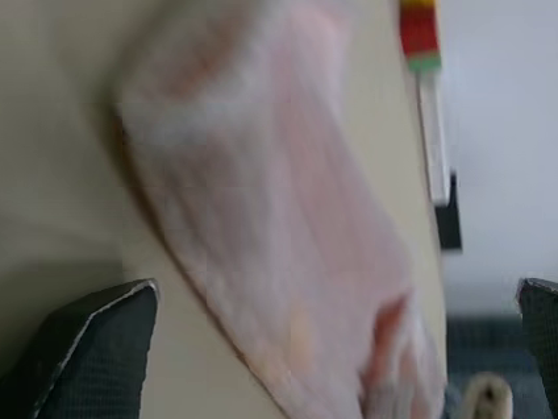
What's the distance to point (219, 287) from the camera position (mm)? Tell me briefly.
The range from the camera to point (219, 287) is 118 mm.
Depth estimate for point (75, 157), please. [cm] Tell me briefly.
Point (75, 157) is at a depth of 9 cm.
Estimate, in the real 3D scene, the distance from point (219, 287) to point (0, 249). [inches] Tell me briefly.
distance from point (219, 287) to point (0, 249) is roughly 2 in
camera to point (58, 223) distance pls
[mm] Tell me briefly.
The estimated depth of point (58, 223) from the camera is 87 mm.
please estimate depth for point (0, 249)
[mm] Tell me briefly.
The camera is separated from point (0, 249) by 78 mm.
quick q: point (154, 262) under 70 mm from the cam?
no
